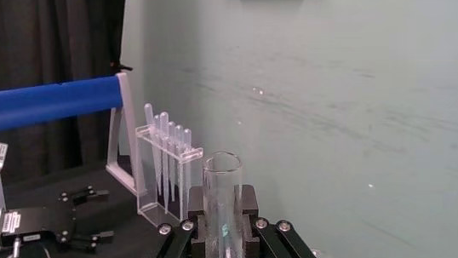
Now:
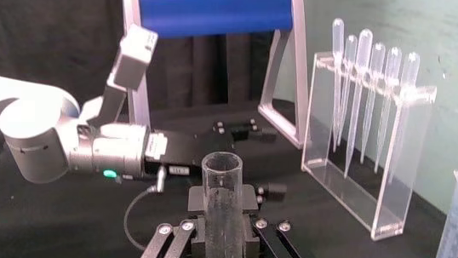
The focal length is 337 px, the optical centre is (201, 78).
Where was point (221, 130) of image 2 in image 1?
[65, 199]
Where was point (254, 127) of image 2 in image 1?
[91, 191]
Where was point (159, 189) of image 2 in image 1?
[16, 256]
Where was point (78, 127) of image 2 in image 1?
out of view
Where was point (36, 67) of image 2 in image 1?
out of view
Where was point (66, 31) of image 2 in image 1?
out of view
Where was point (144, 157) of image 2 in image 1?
[1, 233]
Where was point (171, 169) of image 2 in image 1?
[25, 237]
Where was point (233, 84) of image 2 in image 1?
[86, 146]
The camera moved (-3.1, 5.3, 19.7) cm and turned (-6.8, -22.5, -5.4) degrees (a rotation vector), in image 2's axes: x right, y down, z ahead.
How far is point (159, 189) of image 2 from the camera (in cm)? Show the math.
Match in image 1: (16, 256)
Lens distortion: small
Corrected for the turn = (16, 256) rotated by (6.8, 22.5, 5.4) degrees = (157, 180)
Parallax in y = 180 - 189 = -9 px, too small to triangulate
Depth by eye ~ 33.6 cm
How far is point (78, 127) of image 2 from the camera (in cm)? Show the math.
Match in image 1: out of view, so can't triangulate
Depth by eye ~ 33.8 cm
